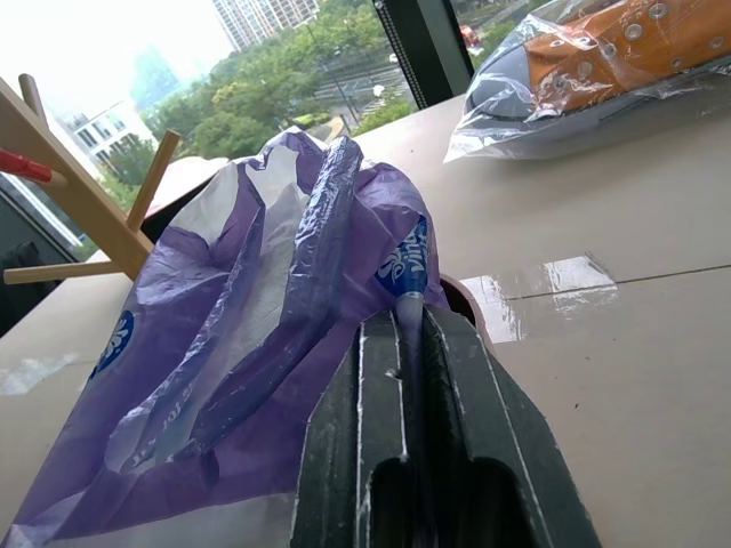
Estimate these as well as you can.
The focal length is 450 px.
Seen from the camera, pixel (618, 80) lies at a depth of 29.7 centimetres.
From where the picture was taken, pixel (294, 354) is about 9.6 centimetres away.
Pixel (415, 343) appears at a camera distance of 8.7 centimetres.
Comparing pixel (248, 308) with pixel (720, 303), the nearer to the camera is pixel (248, 308).
The distance between the lens and pixel (384, 164) is 14.9 centimetres.
